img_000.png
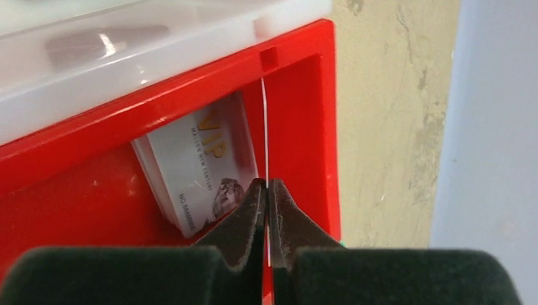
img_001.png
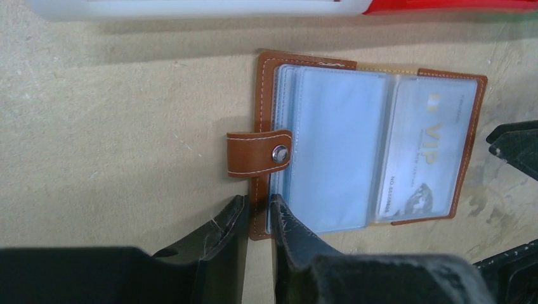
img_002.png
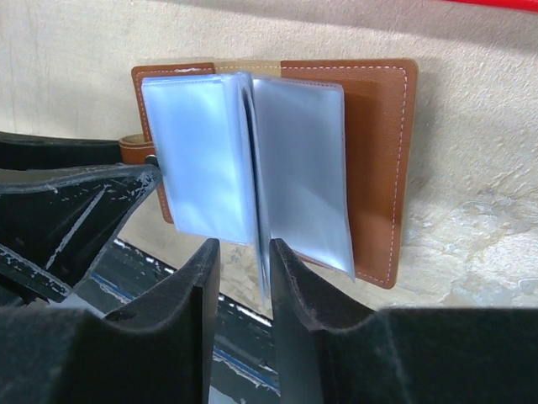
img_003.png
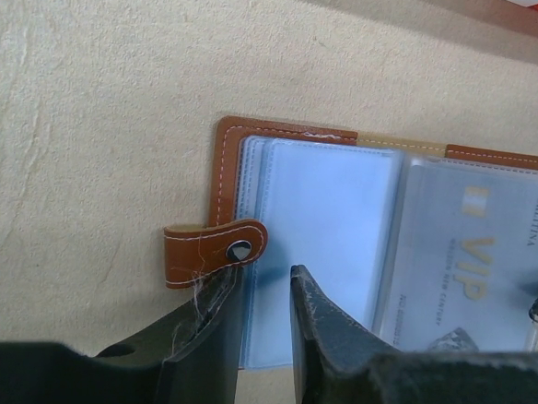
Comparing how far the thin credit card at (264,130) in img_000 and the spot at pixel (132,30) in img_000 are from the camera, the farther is the thin credit card at (264,130) in img_000.
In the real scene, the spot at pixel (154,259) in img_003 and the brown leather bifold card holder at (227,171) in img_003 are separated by 4 centimetres, point to point.
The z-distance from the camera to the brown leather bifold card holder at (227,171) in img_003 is 15 centimetres.
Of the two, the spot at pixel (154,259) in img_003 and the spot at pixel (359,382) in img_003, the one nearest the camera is the spot at pixel (359,382) in img_003.
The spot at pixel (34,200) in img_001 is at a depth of 12 centimetres.
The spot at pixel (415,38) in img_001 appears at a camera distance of 17 centimetres.
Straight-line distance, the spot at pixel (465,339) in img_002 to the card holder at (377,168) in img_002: 14 centimetres.
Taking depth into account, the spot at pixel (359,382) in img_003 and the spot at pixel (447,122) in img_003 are 17 centimetres apart.
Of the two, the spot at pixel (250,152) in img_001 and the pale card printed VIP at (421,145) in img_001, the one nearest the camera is the spot at pixel (250,152) in img_001.
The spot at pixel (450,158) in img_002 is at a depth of 16 centimetres.
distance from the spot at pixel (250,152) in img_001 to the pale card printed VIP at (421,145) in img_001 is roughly 12 centimetres
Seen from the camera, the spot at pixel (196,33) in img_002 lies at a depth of 19 centimetres.
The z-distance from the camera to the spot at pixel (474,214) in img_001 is 23 centimetres.
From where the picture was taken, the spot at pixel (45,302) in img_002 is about 17 centimetres away.
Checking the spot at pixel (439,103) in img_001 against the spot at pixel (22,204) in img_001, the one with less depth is the spot at pixel (22,204) in img_001.
